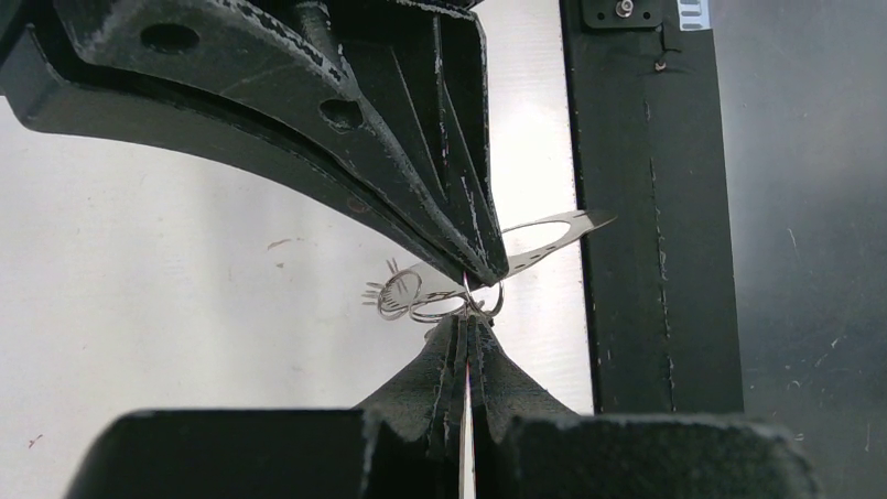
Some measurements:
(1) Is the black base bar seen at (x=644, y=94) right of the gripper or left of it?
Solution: Right
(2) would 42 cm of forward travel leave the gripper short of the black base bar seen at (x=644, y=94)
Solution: No
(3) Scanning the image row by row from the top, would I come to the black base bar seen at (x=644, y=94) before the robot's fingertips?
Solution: Yes
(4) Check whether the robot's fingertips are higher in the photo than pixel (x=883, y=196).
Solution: No
